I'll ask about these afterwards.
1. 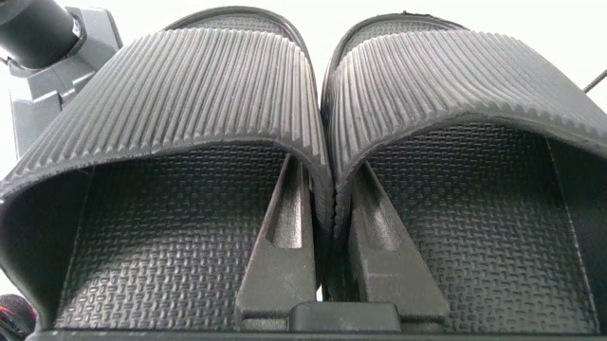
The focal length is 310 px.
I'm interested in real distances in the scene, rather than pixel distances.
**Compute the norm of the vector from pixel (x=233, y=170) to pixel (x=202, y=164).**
0.5 inches

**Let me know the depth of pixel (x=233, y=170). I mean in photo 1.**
4.5 inches

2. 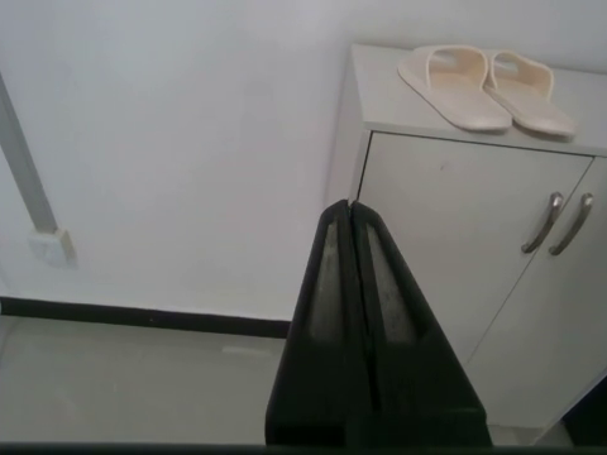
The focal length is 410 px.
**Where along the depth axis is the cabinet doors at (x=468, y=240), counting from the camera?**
21.5 inches

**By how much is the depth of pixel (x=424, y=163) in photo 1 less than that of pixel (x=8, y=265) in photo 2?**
35.3 inches

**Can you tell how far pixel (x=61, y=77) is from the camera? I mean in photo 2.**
28.7 inches

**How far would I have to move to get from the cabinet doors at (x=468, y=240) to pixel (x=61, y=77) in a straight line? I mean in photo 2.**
28.6 inches

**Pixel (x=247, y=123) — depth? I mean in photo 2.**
30.5 inches

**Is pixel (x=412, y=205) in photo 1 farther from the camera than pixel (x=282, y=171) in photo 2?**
no

